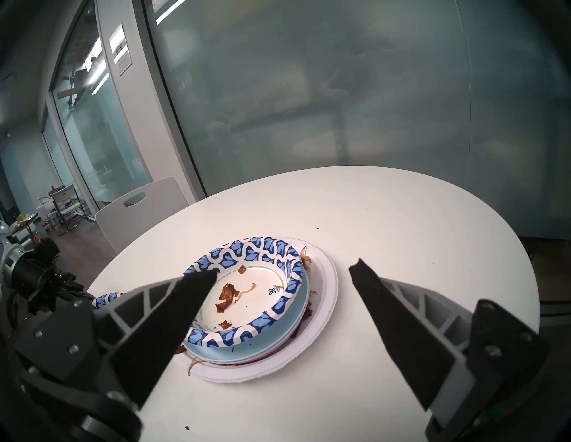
> Tell me whether the spot at (258,370) is closer to the camera than the spot at (392,337).
no
> Give me the difference in range between the spot at (99,174) and the spot at (402,326), the first being farther. I need it in cm. Reply in plain English.
Compared with the spot at (402,326), the spot at (99,174) is farther from the lens by 250.9cm.
> What's the distance between the spot at (402,326) and the spot at (68,236)? I need it in cm. Reply in plain English.
A straight line from the spot at (402,326) to the spot at (68,236) would be 551.5cm long.
> Between the spot at (392,337) and the spot at (349,174), what's the distance? I need it in cm. Reply in plain English.
Measured in 3D, the distance from the spot at (392,337) to the spot at (349,174) is 64.8cm.
